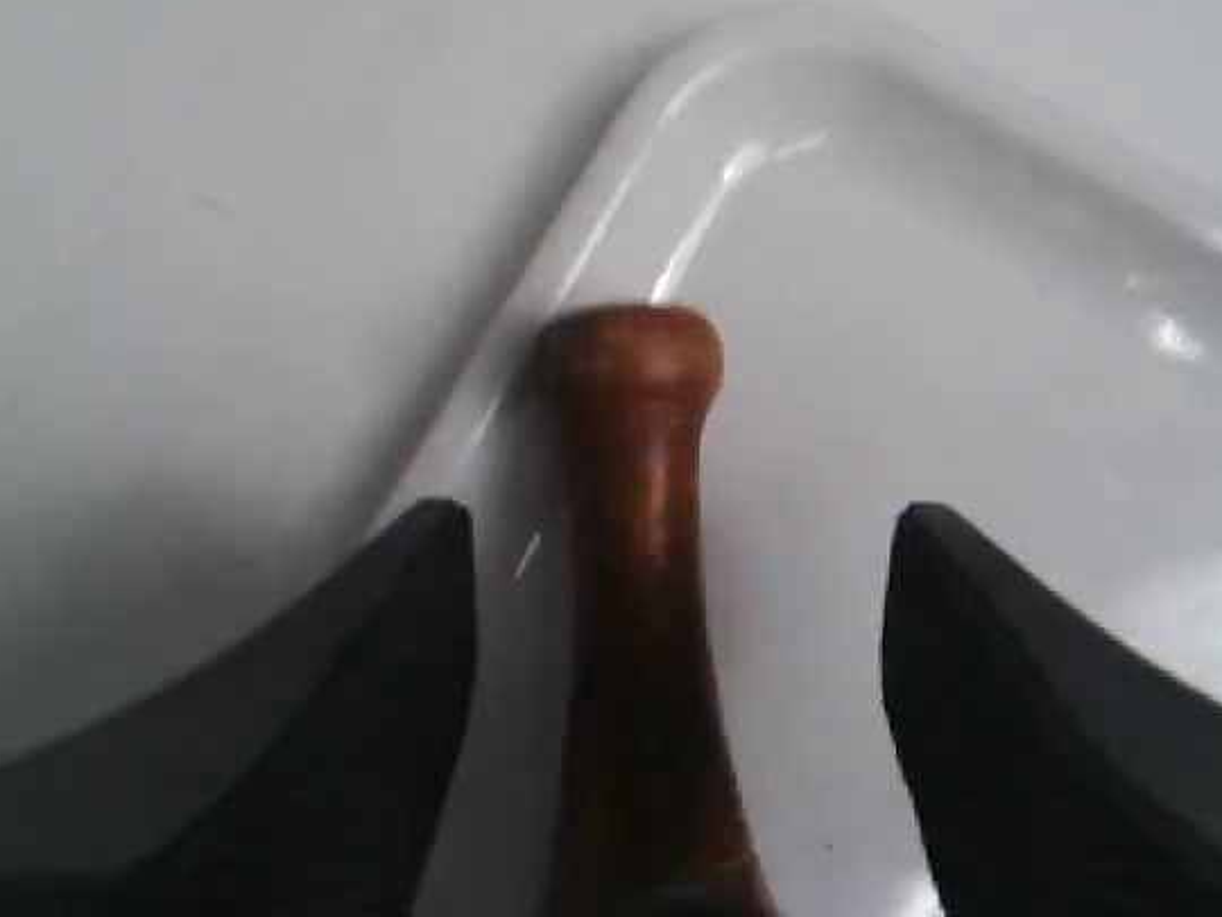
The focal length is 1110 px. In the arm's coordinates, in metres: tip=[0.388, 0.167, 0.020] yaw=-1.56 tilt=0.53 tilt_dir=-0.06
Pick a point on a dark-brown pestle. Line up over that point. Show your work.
Dark-brown pestle: pixel (639, 598)
Spot straight below the gripper: (677, 635)
Gap right in the picture ≈ -0.004 m
Gap up in the picture ≈ 0.004 m
Picture right, in the arm's axes = (cos(yaw), sin(yaw)) = (cos(-1.56), sin(-1.56)) = (0.011, -1.000)
Picture up, in the arm's axes = (-sin(yaw), cos(yaw)) = (1.000, 0.011)
Move = gap right * picture right + gap up * picture up = -0.004 * (0.011, -1.000) + 0.004 * (1.000, 0.011) = (0.004, 0.004) m
Goal = tip + move = (0.388, 0.167) + (0.004, 0.004) = (0.392, 0.171) m
Length of the move = sqrt(0.004^2 + 0.004^2) = 0.006 m
Already lined up (within 0.02 m)? 0.006 < 0.02, so yes
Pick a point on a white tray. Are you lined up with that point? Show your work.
White tray: pixel (1010, 284)
Spot straight below the gripper: (677, 635)
Gap right in the picture ≈ 0.050 m
Gap up in the picture ≈ 0.047 m
Picture right, in the arm's axes = (cos(yaw), sin(yaw)) = (cos(-1.56), sin(-1.56)) = (0.011, -1.000)
Picture up, in the arm's axes = (-sin(yaw), cos(yaw)) = (1.000, 0.011)
Move = gap right * picture right + gap up * picture up = 0.050 * (0.011, -1.000) + 0.047 * (1.000, 0.011) = (0.048, -0.049) m
Goal = tip + move = (0.388, 0.167) + (0.048, -0.049) = (0.436, 0.118) m
Length of the move = sqrt(0.048^2 + (-0.049)^2) = 0.069 m
Lined up (within 0.02 m)? 0.069 >= 0.02, so no
